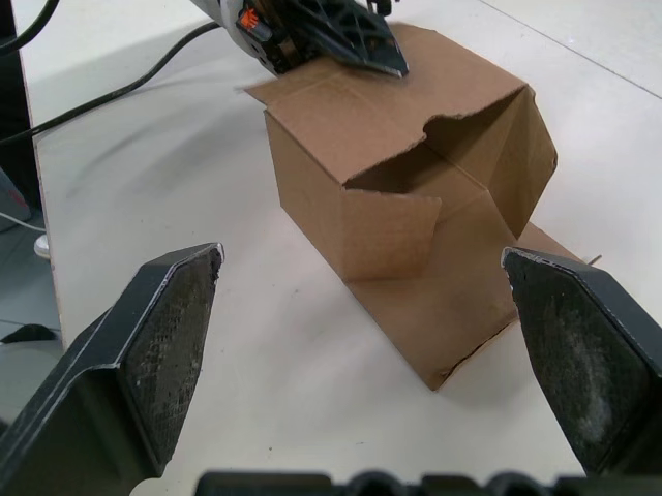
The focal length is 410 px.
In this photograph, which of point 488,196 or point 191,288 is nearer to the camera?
point 191,288

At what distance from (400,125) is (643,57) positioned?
240 millimetres

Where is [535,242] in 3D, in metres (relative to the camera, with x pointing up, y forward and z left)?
(0.002, 0.201, -0.102)

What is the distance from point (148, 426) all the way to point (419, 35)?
208mm

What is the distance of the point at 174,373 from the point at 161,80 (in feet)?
0.992

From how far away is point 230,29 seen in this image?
0.216 m

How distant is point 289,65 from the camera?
0.213 meters

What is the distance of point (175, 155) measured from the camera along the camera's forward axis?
0.894 feet

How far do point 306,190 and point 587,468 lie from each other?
0.145m

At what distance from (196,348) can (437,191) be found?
17.5cm

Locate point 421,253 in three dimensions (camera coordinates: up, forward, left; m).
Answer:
(-0.003, 0.183, -0.041)

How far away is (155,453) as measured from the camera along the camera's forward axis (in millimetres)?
67

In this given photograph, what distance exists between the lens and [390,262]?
0.614ft

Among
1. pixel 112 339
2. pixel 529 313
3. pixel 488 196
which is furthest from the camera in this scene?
pixel 488 196

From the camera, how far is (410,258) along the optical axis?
0.185 metres

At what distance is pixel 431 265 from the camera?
0.199m

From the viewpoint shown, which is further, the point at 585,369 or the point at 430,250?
the point at 430,250

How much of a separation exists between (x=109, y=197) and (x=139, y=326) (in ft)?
0.760

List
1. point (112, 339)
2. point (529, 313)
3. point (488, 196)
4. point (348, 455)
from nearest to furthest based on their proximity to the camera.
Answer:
point (112, 339) < point (529, 313) < point (348, 455) < point (488, 196)

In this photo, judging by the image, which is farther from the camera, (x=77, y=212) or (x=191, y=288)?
(x=77, y=212)

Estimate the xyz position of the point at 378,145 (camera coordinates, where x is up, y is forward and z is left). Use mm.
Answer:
(41, 163, -19)

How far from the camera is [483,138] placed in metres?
0.208

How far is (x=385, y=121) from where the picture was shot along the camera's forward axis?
0.170 m
